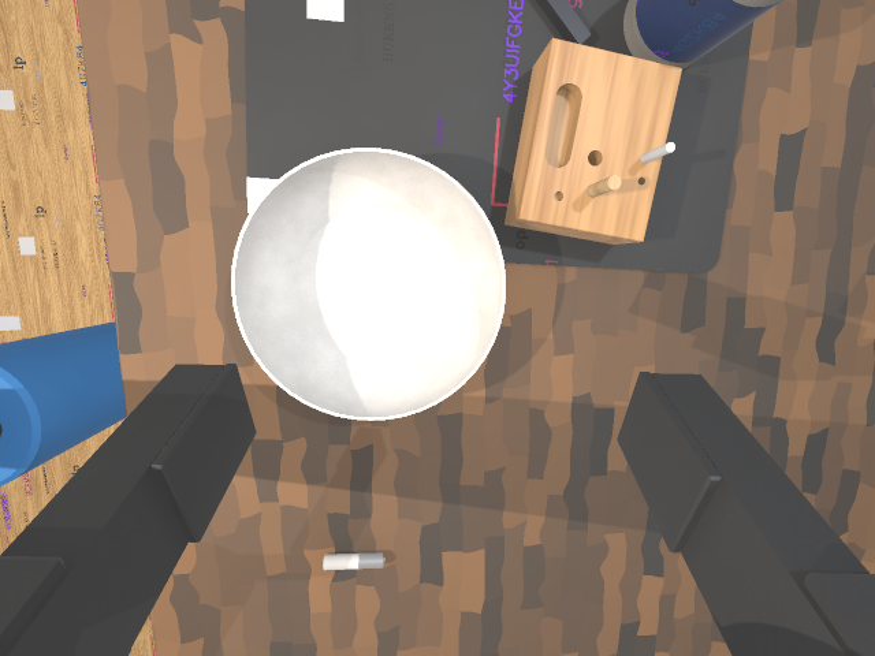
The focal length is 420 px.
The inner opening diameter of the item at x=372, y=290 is 15.3 centimetres.
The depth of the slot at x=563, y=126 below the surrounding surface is 1.0 centimetres.
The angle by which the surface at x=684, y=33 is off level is 90°.
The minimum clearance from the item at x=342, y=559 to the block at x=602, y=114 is 25.9 centimetres.
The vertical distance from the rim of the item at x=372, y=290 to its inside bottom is 4.3 centimetres.
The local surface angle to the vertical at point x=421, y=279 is 90°.
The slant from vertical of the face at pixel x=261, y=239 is 24°.
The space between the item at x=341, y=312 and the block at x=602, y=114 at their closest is 2.1 centimetres.
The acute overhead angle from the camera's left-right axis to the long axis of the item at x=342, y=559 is 2°.
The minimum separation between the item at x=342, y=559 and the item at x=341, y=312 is 12.8 centimetres.
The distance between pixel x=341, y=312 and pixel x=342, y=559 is 18.4 centimetres.
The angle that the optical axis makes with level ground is 80°.
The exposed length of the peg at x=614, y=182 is 2.6 centimetres.
